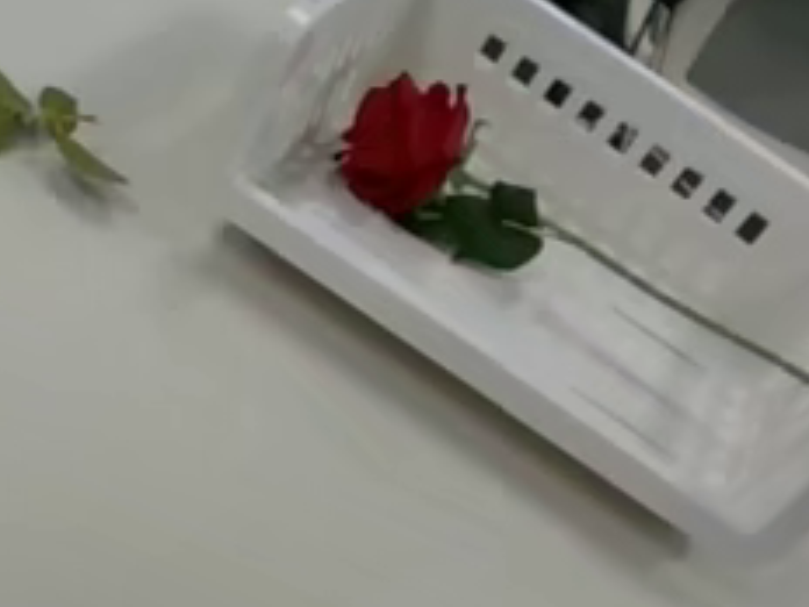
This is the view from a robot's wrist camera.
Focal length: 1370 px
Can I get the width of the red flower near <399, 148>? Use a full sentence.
Measured across, the red flower near <399, 148> comes to 61 millimeters.
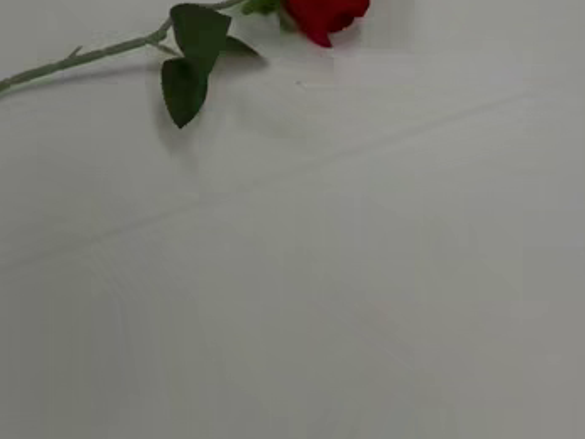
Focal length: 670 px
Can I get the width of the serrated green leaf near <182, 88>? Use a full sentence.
Measured across, the serrated green leaf near <182, 88> comes to 27 millimeters.
